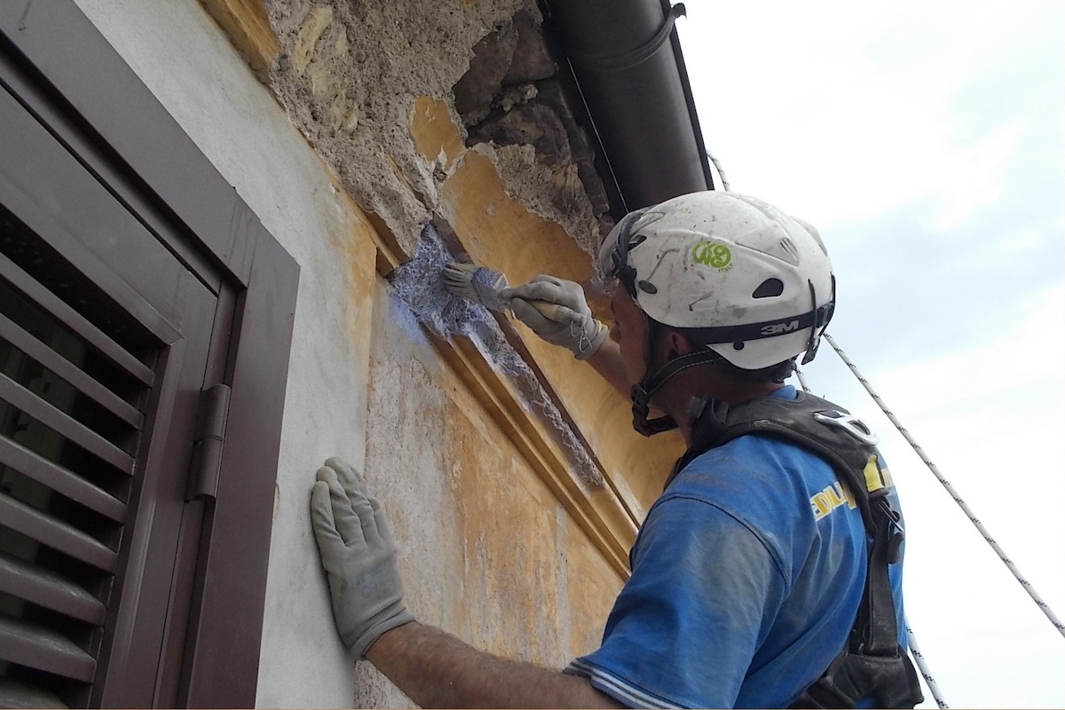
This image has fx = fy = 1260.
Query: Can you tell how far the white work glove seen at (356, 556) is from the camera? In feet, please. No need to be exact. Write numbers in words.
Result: Four feet
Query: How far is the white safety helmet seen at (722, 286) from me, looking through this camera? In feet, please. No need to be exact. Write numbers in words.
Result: Five feet
